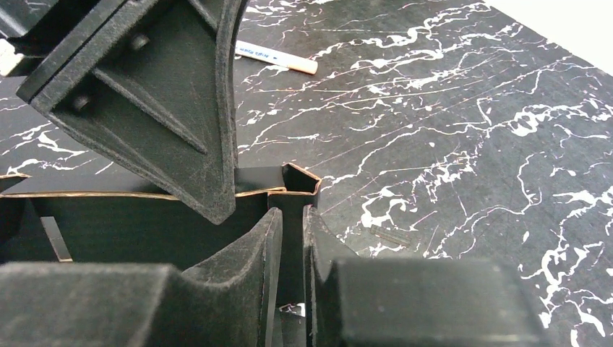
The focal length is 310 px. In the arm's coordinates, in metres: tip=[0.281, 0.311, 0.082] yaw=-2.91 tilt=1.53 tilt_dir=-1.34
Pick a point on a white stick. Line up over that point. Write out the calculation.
White stick: at (301, 64)
Where the gripper would land: (290, 213)
Error right in the image ≈ 0.008 m
Error up in the image ≈ 0.210 m
Image right, in the arm's axes = (cos(yaw), sin(yaw)) = (cos(-2.91), sin(-2.91)) = (-0.973, -0.230)
Image up, in the arm's axes = (-sin(yaw), cos(yaw)) = (0.230, -0.973)
Move = error right * image right + error up * image up = 0.008 * (-0.973, -0.230) + 0.210 * (0.230, -0.973) = (0.041, -0.206) m
Goal = tip + move = (0.281, 0.311) + (0.041, -0.206) = (0.322, 0.105) m
Length of the move = sqrt(0.041^2 + (-0.206)^2) = 0.210 m
Lined up before moving (within 0.02 m)? 0.210 >= 0.02, so no
